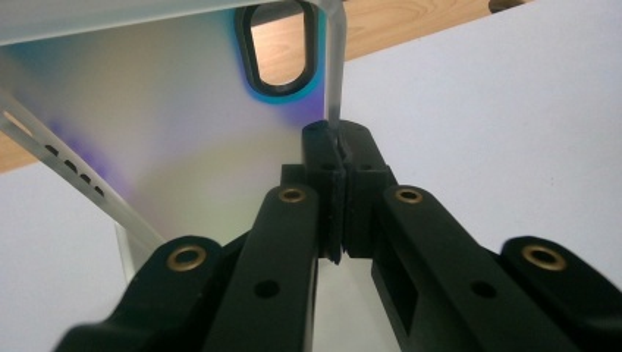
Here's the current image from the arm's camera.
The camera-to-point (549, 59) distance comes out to 12 inches.
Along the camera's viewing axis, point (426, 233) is 3 inches out.
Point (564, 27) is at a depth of 12 inches.
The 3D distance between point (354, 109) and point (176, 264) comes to 9 inches.
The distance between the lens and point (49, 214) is 8 inches.
